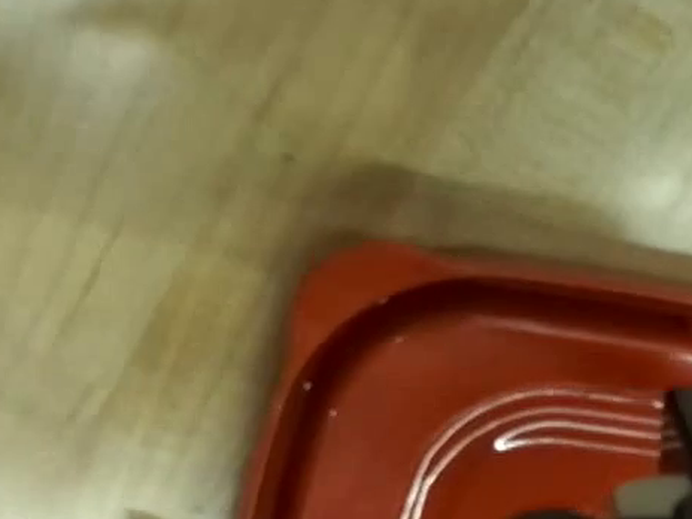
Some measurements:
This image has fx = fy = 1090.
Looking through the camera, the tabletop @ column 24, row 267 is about 19 cm away.
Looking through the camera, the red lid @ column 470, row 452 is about 19 cm away.
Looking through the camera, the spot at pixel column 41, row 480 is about 20 cm away.
